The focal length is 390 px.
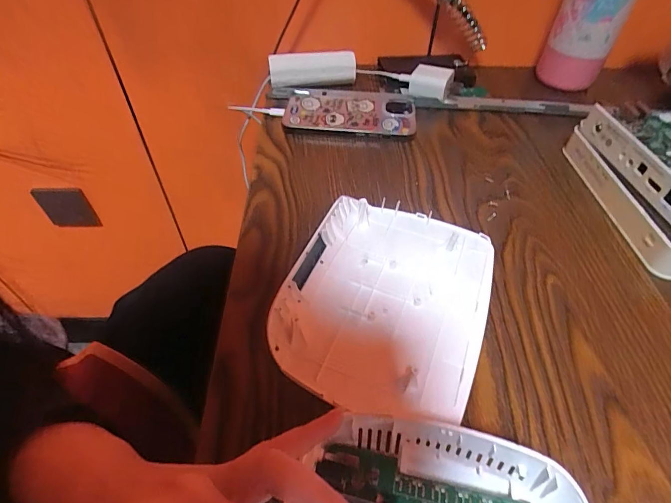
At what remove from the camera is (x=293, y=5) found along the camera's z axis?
0.36 meters

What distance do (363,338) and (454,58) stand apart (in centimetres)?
38.7

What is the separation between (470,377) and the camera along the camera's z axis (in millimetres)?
237

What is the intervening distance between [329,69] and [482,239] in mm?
270

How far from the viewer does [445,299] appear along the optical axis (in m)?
0.27

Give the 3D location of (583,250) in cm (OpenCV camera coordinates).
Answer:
(19.7, -0.1, 30.7)

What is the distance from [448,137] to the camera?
1.302 ft

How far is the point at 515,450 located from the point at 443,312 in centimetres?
10.2

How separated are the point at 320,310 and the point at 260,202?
128mm

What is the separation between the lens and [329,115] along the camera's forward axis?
0.41 metres

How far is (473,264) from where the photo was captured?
292 mm

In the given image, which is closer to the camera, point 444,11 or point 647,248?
point 647,248

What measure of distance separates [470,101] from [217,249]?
1.041ft

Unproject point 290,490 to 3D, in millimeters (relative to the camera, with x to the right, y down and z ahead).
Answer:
(-17, 89, 144)

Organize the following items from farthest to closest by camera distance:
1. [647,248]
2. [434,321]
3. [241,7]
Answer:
1. [241,7]
2. [647,248]
3. [434,321]

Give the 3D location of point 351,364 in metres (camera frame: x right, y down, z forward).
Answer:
(0.010, 0.071, 0.241)

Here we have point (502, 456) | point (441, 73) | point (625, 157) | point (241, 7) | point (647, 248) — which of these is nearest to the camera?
point (502, 456)

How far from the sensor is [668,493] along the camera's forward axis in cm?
20.0

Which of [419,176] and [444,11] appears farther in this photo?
[444,11]

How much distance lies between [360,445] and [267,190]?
23.0cm

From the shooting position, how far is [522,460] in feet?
0.58

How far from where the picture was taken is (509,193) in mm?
344

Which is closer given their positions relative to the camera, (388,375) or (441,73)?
(388,375)
